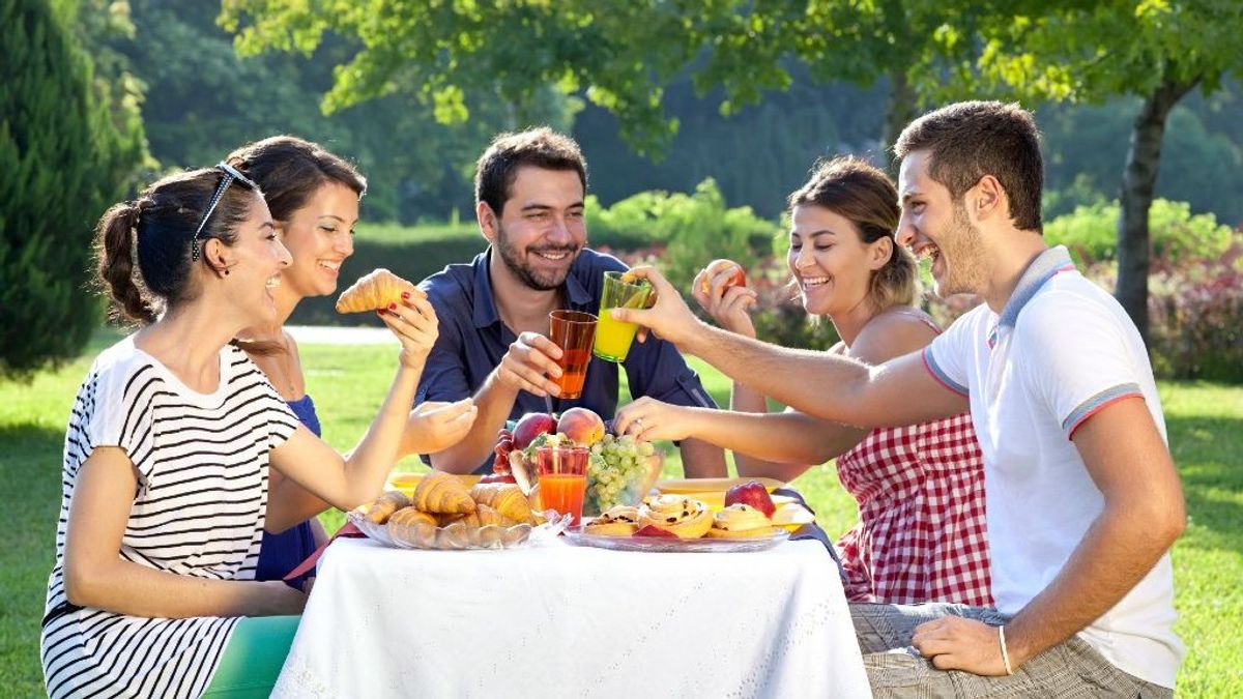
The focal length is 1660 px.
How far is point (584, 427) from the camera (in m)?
3.711
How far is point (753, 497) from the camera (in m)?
3.465
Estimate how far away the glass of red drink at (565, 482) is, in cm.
354.5
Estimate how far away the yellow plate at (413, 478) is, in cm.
416.0
